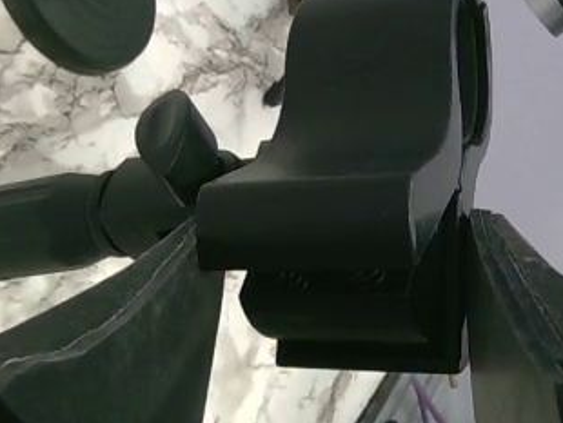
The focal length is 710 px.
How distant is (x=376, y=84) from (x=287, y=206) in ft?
0.12

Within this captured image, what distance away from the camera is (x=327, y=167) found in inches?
4.90

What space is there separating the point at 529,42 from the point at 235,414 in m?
0.50

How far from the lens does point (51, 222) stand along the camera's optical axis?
0.560ft

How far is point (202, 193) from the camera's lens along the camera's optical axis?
12.6cm

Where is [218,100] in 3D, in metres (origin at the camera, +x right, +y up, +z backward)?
(-0.044, 0.080, -0.517)

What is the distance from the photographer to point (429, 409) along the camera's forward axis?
2.637 feet

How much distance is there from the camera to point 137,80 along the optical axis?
438mm

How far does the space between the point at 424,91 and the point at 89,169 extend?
0.29 m

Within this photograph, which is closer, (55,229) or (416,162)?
(416,162)

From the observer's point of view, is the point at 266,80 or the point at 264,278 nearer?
the point at 264,278

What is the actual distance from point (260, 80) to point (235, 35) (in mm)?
45

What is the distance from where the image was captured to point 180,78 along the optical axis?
1.572ft

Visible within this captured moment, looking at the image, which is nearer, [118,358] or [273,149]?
[118,358]

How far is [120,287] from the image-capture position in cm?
10.6

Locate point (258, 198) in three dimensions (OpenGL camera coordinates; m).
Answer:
(-0.003, 0.002, -0.120)

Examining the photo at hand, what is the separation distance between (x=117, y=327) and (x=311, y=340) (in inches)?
2.17

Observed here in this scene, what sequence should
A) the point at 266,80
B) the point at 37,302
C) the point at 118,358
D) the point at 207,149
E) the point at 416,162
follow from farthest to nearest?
1. the point at 266,80
2. the point at 37,302
3. the point at 207,149
4. the point at 416,162
5. the point at 118,358

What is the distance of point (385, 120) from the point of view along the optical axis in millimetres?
134

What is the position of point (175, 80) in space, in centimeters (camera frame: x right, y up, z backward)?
(-6.9, 8.6, -47.3)

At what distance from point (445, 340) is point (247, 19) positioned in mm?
478

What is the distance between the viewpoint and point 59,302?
366mm

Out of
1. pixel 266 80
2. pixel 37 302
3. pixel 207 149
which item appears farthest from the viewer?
pixel 266 80
